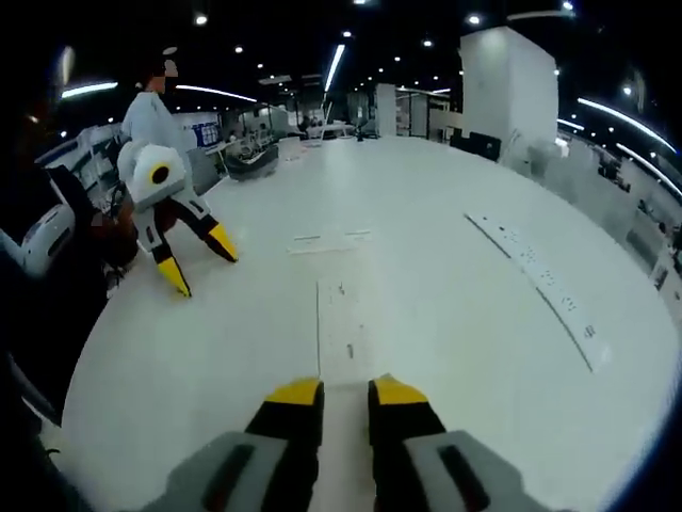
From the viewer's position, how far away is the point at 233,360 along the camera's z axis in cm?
14.3

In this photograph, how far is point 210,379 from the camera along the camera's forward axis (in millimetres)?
128

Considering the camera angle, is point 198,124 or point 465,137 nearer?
point 465,137

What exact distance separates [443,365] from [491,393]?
4.2cm

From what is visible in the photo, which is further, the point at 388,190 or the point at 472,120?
the point at 472,120

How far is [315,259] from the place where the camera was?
9.24 inches

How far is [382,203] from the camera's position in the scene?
35.0 cm

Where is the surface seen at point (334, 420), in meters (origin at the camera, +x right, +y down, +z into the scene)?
(-0.005, 0.087, 0.109)

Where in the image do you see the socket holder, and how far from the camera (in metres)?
(341, 331), 0.162 metres

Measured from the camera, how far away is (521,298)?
0.557 feet

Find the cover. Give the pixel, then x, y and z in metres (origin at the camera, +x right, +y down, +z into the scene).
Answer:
[329,241], at (-0.015, -0.034, 0.262)

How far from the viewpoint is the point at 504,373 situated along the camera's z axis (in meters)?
0.117

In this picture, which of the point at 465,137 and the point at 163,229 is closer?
the point at 163,229

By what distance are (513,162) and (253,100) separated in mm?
5883

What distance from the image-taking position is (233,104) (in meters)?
4.219

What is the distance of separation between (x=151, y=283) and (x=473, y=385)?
35.9cm

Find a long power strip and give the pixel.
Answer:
(546, 288)

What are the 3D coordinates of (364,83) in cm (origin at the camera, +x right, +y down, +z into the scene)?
(59.4, -500.4, 445.4)

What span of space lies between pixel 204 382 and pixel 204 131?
6315 mm

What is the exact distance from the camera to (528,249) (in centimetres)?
23.5
